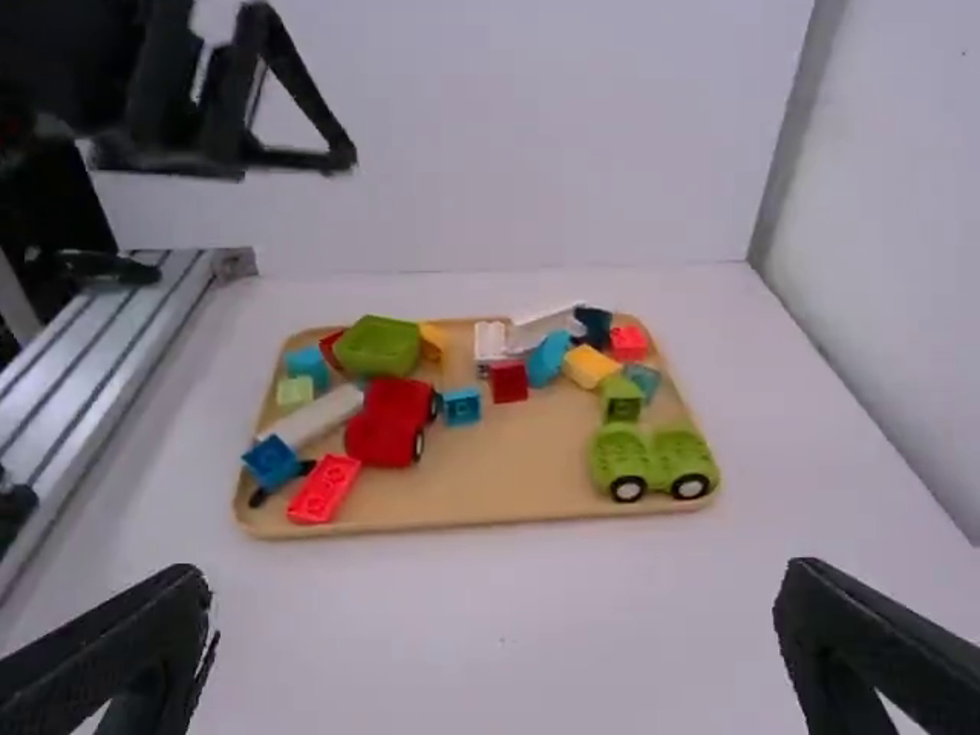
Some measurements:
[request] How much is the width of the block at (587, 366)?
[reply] Roughly 4.5 cm
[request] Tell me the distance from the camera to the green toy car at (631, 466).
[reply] Roughly 45.8 cm
